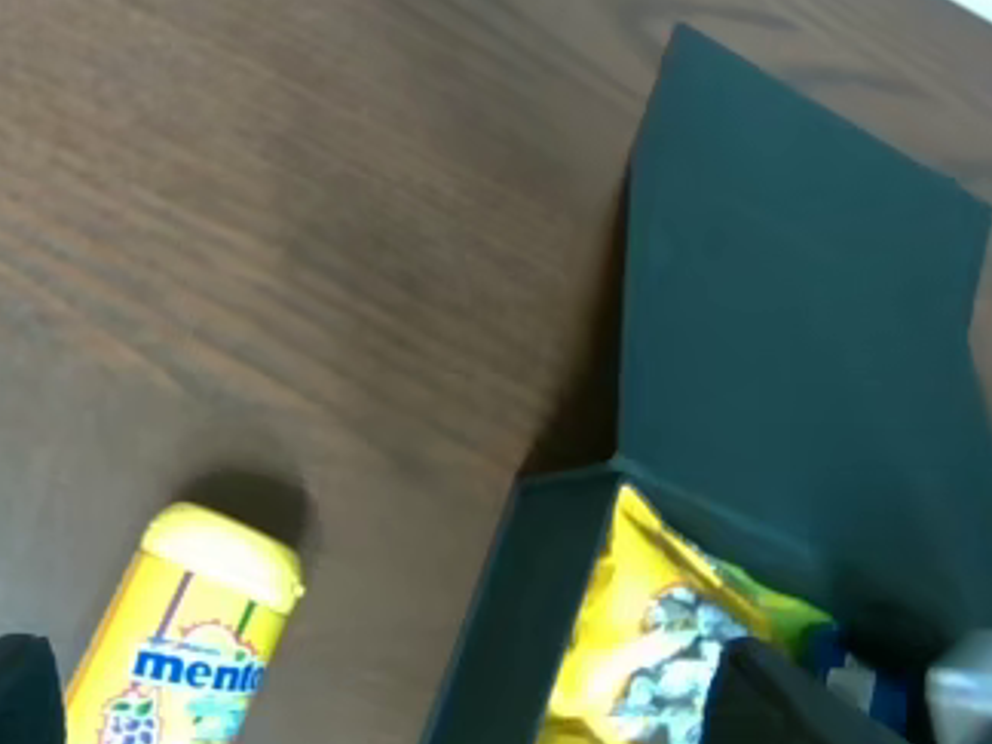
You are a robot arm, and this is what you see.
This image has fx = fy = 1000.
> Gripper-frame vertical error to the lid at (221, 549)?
Down 13 centimeters
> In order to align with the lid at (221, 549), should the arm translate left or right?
Left
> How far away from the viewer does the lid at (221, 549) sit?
About 32 centimeters
